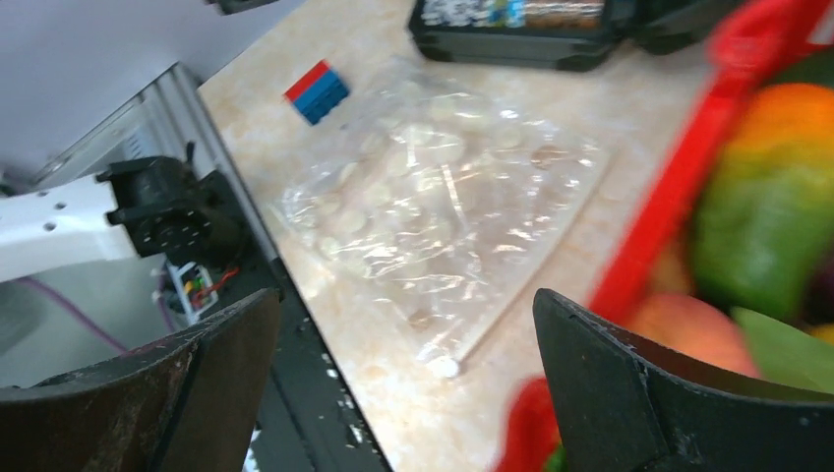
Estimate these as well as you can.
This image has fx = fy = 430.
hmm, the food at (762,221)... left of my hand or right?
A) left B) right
B
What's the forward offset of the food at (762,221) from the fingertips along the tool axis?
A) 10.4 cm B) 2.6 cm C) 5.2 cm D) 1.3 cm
C
